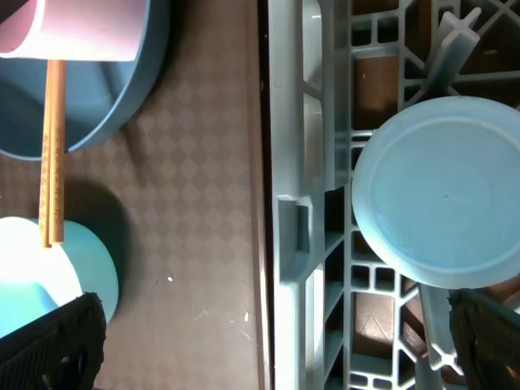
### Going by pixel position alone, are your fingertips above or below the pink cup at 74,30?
In the picture, the fingertips are below the pink cup at 74,30.

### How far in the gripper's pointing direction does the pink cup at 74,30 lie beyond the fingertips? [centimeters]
Approx. 13.0 centimeters.

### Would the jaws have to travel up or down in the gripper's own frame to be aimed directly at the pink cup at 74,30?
It's up.

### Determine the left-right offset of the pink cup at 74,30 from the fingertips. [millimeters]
For the pink cup at 74,30: 104 millimeters left.

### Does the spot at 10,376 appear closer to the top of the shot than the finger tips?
No.

